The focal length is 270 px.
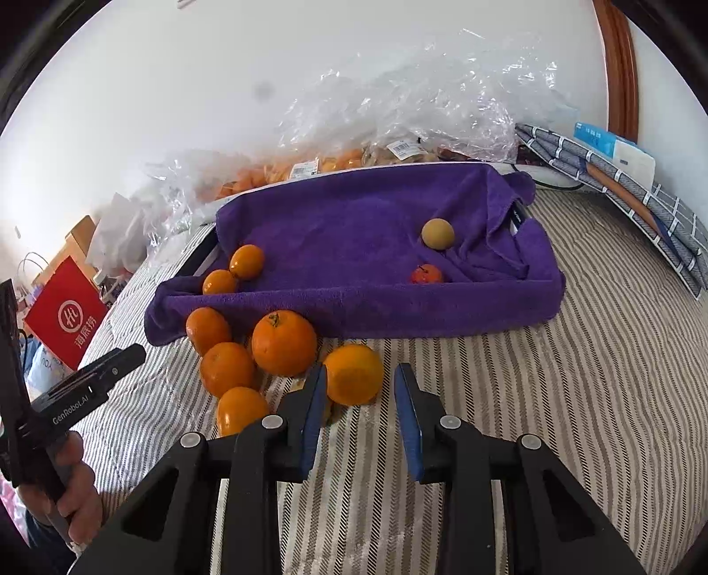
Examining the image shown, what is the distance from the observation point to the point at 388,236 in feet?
0.800

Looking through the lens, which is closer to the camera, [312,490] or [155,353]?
[312,490]

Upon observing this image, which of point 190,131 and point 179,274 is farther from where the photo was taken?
point 190,131

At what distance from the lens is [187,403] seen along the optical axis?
0.167 metres

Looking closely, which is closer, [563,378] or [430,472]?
[430,472]

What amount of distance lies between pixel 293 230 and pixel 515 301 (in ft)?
0.783

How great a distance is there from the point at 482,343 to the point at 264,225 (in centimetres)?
28.2

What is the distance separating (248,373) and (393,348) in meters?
0.096

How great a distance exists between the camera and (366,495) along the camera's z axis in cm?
11.0

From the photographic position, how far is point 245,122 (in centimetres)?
40.4

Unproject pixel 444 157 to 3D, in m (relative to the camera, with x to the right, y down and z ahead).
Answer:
(0.117, -0.199, 0.326)

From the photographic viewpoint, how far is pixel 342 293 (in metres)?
0.161

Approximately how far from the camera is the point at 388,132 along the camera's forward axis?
1.100 feet

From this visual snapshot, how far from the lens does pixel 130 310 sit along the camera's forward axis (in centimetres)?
28.4

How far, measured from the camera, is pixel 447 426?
0.074m

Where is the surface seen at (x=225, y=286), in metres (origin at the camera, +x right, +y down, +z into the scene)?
(-0.116, -0.012, 0.216)

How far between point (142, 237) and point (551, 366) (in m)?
0.722
